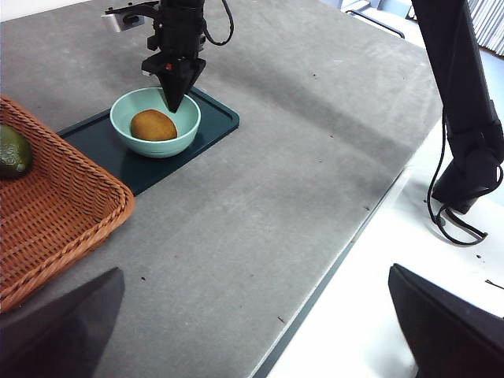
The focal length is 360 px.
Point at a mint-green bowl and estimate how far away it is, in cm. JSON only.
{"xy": [157, 149], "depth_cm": 48.6}
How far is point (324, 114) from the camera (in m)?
0.66
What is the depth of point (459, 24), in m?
0.40
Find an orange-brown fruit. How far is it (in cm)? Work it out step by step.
Location: (153, 124)
Edge pixels: (131, 124), (174, 124)
Size in the image = 174 − 131 = 43 px
Real size ≈ 6.0 cm
Distance = focal length × real size ÷ size in the image = 360 × 6.0 ÷ 43 = 50.2 cm
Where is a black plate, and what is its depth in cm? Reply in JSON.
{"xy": [110, 153], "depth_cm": 51.3}
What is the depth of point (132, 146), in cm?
48.4
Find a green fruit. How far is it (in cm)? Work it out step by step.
Location: (14, 152)
Edge pixels: (16, 131), (16, 178)
Size in the image = 178 − 131 = 47 px
Real size ≈ 5.6 cm
Distance = focal length × real size ÷ size in the image = 360 × 5.6 ÷ 47 = 42.9 cm
